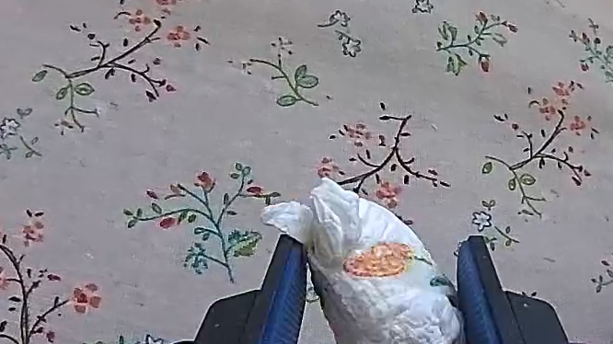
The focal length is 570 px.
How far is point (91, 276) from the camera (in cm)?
17.4
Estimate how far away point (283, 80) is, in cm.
24.1
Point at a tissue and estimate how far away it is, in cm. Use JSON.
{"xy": [396, 315], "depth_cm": 9.8}
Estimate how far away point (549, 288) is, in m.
0.232
